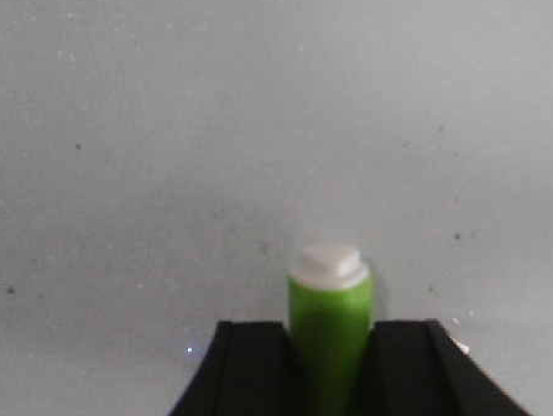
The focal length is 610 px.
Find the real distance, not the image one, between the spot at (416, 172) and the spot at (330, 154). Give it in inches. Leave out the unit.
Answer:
0.7
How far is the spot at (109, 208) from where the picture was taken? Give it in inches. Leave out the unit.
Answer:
4.9
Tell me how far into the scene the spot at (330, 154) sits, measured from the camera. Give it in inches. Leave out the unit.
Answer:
4.7
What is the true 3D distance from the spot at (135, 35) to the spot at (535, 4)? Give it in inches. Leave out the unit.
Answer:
2.9
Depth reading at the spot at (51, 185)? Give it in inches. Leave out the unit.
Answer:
4.8
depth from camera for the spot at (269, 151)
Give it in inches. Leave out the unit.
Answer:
4.7
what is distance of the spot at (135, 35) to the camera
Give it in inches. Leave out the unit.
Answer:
4.5
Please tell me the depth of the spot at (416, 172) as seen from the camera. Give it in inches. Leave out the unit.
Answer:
4.7
